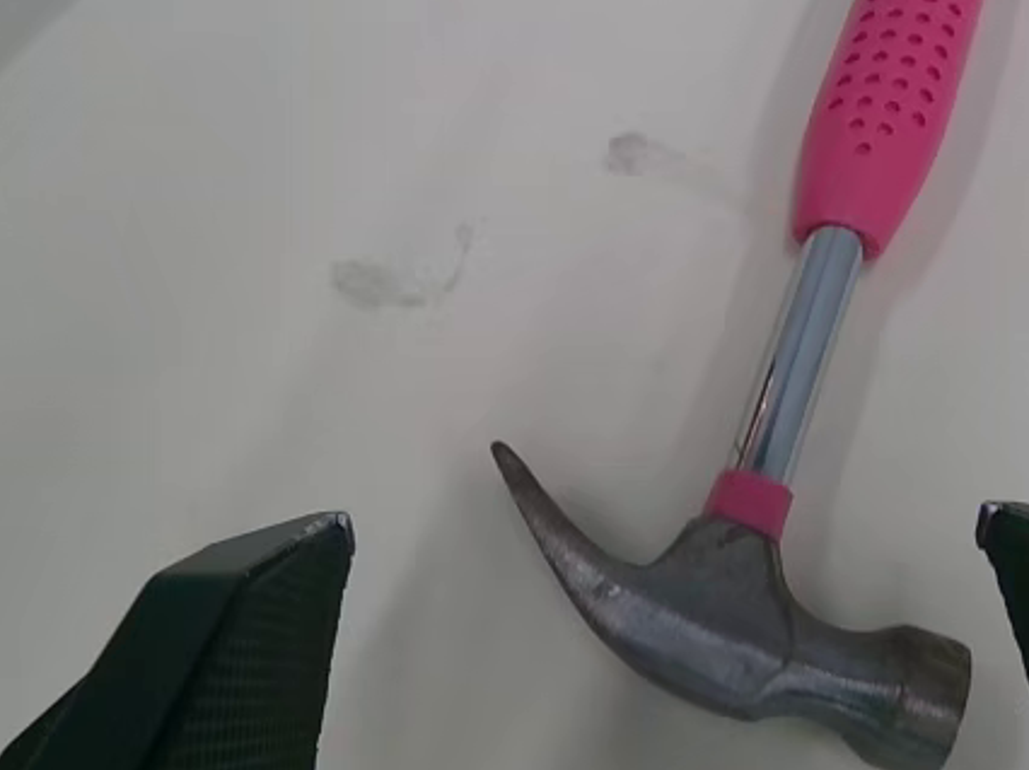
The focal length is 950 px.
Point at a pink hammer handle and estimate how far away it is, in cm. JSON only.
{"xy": [890, 90], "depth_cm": 15.4}
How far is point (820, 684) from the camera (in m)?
0.12
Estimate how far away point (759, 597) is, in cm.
12.6
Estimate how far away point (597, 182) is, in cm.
17.8
